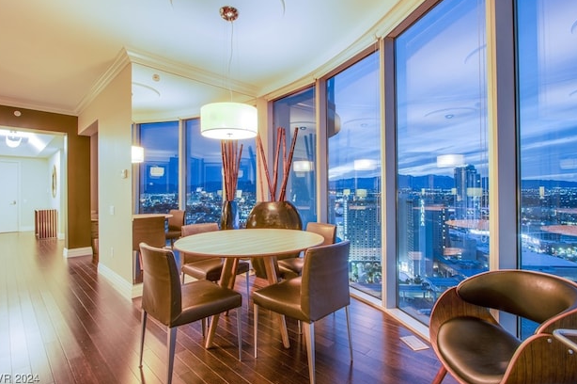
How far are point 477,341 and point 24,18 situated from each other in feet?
14.1

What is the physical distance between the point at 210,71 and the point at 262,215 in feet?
6.92

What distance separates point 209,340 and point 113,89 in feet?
11.4

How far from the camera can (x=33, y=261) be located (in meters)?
4.73

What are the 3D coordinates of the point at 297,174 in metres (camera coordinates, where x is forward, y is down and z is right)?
(3.94, -0.26, 0.13)

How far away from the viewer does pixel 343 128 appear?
3256 millimetres

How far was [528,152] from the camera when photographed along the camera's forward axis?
1.58 meters

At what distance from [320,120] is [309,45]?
90cm

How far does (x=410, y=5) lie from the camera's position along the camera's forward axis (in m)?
2.16

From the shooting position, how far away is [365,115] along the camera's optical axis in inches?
116

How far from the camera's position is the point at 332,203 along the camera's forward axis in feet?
11.3

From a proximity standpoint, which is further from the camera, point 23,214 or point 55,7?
point 23,214

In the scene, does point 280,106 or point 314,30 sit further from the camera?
point 280,106

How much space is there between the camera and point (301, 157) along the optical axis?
12.5 feet

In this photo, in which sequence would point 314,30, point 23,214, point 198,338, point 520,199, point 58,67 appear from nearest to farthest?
1. point 520,199
2. point 198,338
3. point 314,30
4. point 58,67
5. point 23,214

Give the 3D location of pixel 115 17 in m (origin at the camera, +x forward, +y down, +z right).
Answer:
(2.43, -1.64, -1.63)

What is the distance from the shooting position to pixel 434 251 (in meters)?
2.28

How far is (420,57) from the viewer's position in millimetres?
2369

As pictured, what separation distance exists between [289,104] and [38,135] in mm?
6081

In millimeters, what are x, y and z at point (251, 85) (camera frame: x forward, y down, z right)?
(4033, -1652, -575)

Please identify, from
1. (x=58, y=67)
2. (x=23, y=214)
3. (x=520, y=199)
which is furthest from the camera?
(x=23, y=214)

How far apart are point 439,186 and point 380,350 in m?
1.38

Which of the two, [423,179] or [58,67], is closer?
[423,179]
